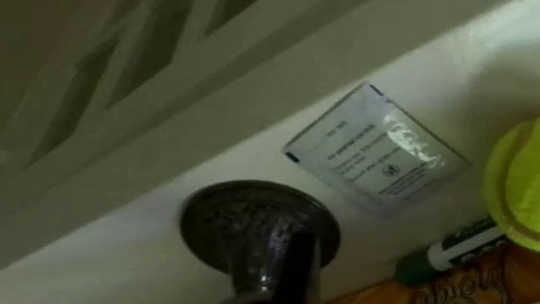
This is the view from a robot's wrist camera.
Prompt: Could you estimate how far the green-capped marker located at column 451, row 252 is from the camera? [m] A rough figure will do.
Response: That's 0.34 m.

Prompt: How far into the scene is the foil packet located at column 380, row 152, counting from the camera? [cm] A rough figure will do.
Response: The depth is 31 cm.

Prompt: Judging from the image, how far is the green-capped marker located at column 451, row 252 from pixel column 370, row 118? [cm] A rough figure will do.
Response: Looks like 11 cm.

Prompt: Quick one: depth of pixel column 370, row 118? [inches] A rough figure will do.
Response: That's 12 in.

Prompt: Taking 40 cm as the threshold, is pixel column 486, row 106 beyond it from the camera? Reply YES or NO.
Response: NO

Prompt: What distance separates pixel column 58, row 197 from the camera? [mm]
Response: The camera is 441 mm from pixel column 58, row 197.

